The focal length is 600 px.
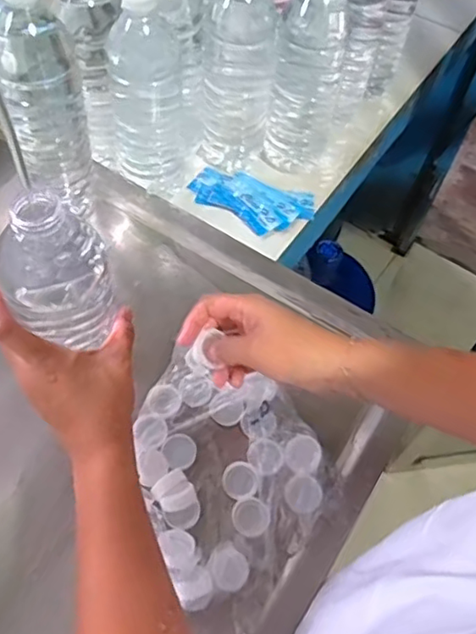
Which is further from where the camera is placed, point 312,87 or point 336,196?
point 336,196

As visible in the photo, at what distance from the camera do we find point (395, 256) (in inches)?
69.69

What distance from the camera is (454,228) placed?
189.9 cm

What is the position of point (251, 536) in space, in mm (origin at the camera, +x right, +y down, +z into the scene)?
(10, 182, 499)

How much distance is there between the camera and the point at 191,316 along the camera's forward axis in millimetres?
476

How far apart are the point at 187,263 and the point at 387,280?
123.0 cm

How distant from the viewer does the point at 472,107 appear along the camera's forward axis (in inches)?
50.77

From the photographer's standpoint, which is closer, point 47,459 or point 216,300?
point 216,300

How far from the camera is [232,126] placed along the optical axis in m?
0.707

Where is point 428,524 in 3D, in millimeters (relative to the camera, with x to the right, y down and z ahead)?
(116, 126, 371)

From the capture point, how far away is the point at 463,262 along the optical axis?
1.848 meters

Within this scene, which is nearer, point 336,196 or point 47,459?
point 47,459

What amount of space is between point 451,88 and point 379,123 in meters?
0.488

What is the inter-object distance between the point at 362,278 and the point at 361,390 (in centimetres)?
81.8

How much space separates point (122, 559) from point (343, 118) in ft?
2.109

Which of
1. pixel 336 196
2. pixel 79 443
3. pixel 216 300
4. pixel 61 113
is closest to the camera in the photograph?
pixel 79 443

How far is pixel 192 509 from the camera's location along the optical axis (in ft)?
1.654

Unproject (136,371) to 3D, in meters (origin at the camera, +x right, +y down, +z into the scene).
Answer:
(-0.104, 0.055, 0.610)

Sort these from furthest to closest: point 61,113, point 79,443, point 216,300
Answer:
point 61,113, point 216,300, point 79,443

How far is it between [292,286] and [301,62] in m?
0.251

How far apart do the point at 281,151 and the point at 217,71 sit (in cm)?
14.8

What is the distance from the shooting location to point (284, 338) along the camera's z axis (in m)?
0.444

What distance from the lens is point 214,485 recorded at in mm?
522
